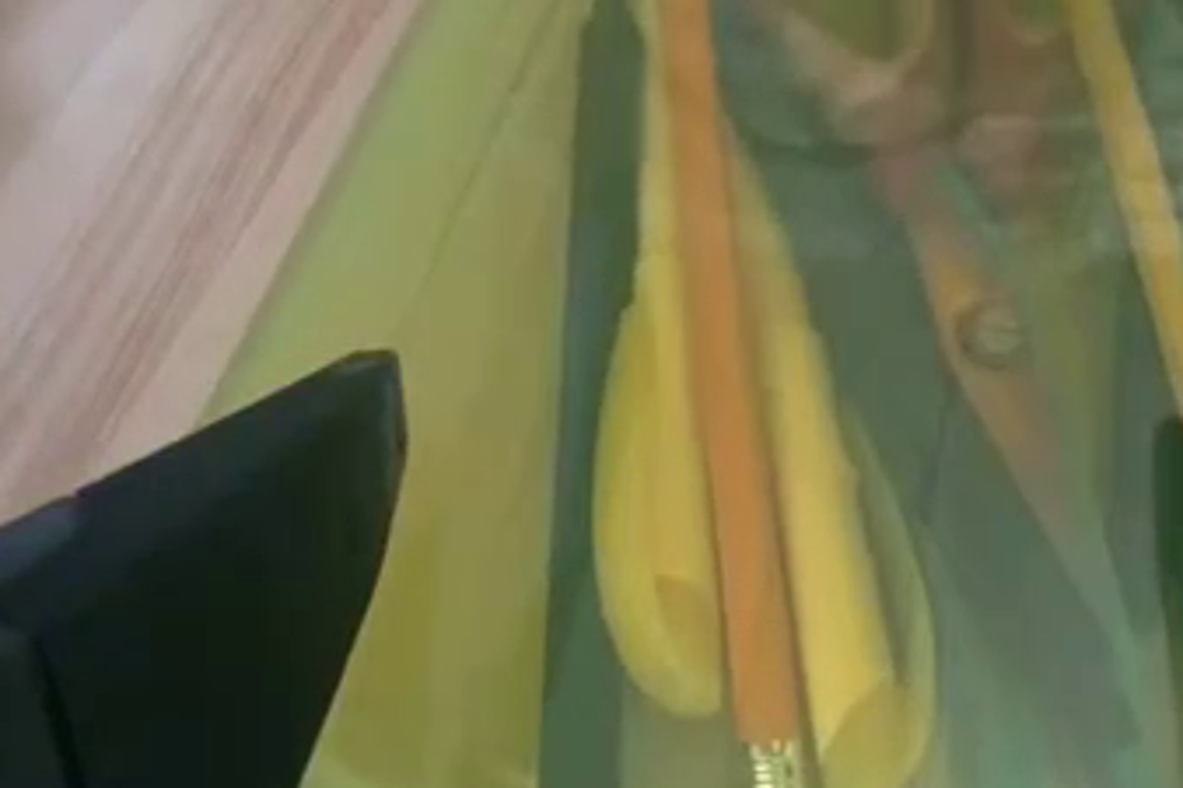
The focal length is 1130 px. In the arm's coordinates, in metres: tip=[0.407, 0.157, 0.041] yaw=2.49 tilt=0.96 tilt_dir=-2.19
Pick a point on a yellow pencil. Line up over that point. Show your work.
Yellow pencil: pixel (1104, 54)
Going straight down, the gripper lands at: (805, 565)
Offset right in the picture ~ 0.055 m
Offset up in the picture ~ 0.086 m
Picture right, in the arm's axes = (cos(yaw), sin(yaw)) = (cos(2.49), sin(2.49)) = (-0.795, 0.606)
Picture up, in the arm's axes = (-sin(yaw), cos(yaw)) = (-0.606, -0.795)
Move = offset right * picture right + offset up * picture up = 0.055 * (-0.795, 0.606) + 0.086 * (-0.606, -0.795) = (-0.096, -0.035) m
New position = tip + move = (0.407, 0.157) + (-0.096, -0.035) = (0.311, 0.122) m
Distance to move = sqrt((-0.096)**2 + (-0.035)**2) = 0.102 m
Lined up to begin with (within 0.02 m)? 0.102 >= 0.02, so no
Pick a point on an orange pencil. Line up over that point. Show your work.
Orange pencil: pixel (705, 299)
Going straight down, the gripper lands at: (805, 565)
Offset right in the picture ~ -0.013 m
Offset up in the picture ~ 0.038 m
Picture right, in the arm's axes = (cos(yaw), sin(yaw)) = (cos(2.49), sin(2.49)) = (-0.795, 0.606)
Picture up, in the arm's axes = (-sin(yaw), cos(yaw)) = (-0.606, -0.795)
Move = offset right * picture right + offset up * picture up = -0.013 * (-0.795, 0.606) + 0.038 * (-0.606, -0.795) = (-0.013, -0.038) m
New position = tip + move = (0.407, 0.157) + (-0.013, -0.038) = (0.394, 0.119) m
Distance to move = sqrt((-0.013)**2 + (-0.038)**2) = 0.040 m
Lined up to begin with (within 0.02 m)? 0.040 >= 0.02, so no
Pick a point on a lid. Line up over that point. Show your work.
Lid: pixel (992, 127)
Going straight down, the gripper lands at: (805, 565)
Offset right in the picture ~ 0.034 m
Offset up in the picture ~ 0.071 m
Picture right, in the arm's axes = (cos(yaw), sin(yaw)) = (cos(2.49), sin(2.49)) = (-0.795, 0.606)
Picture up, in the arm's axes = (-sin(yaw), cos(yaw)) = (-0.606, -0.795)
Move = offset right * picture right + offset up * picture up = 0.034 * (-0.795, 0.606) + 0.071 * (-0.606, -0.795) = (-0.070, -0.036) m
New position = tip + move = (0.407, 0.157) + (-0.070, -0.036) = (0.337, 0.121) m
Distance to move = sqrt((-0.070)**2 + (-0.036)**2) = 0.079 m
Lined up to begin with (within 0.02 m)? 0.079 >= 0.02, so no
